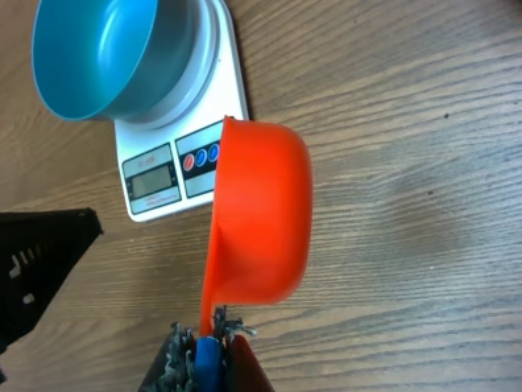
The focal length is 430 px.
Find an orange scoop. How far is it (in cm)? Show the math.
Location: (259, 242)
Edges: (251, 303), (272, 124)
Size in pixels = sqrt((272 - 251)**2 + (303 - 124)**2) = 180 px
True size ~ 5.0 cm
Depth = focal length * true size / size in pixels = 430 * 5.0 / 180 = 11.9 cm
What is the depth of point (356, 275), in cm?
30.7
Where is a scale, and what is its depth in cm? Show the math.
Location: (168, 140)
Edges: (137, 221), (227, 10)
Size in pixels = sqrt((227 - 137)**2 + (221 - 10)**2) = 229 px
True size ~ 21.2 cm
Depth = focal length * true size / size in pixels = 430 * 21.2 / 229 = 39.8 cm
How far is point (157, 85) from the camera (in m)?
0.344
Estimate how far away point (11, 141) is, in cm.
61.6
